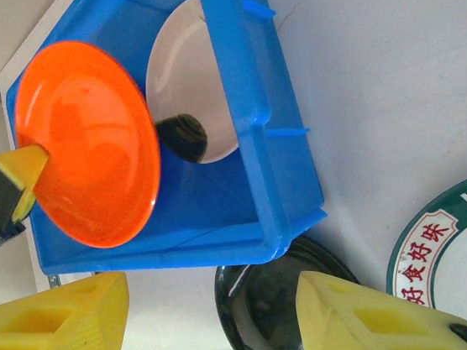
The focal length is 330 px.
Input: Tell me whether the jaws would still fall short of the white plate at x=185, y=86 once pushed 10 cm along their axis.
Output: yes
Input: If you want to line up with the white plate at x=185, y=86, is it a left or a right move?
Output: left
